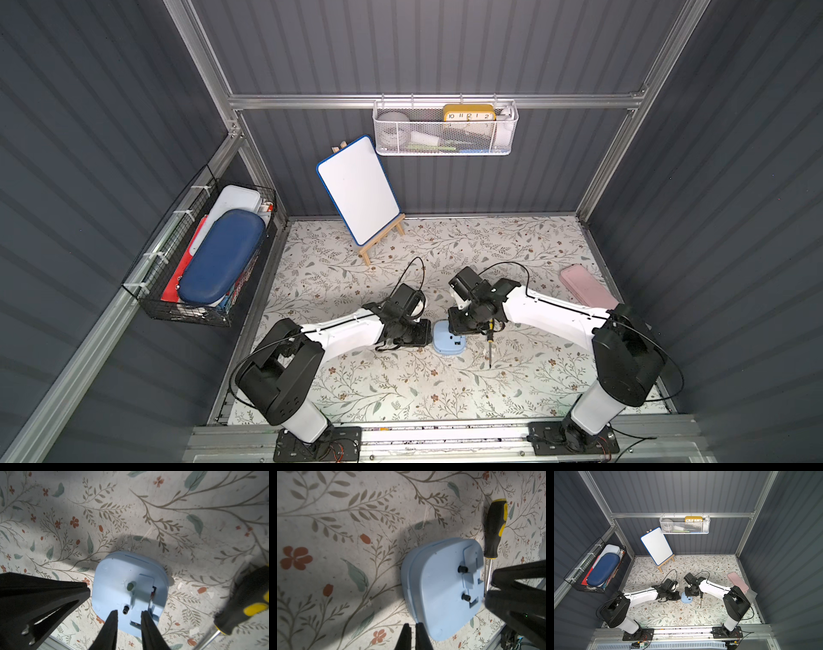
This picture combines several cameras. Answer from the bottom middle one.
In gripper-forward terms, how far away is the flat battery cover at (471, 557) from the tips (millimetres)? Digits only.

35

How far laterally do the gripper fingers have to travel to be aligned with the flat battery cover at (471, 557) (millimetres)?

right 57

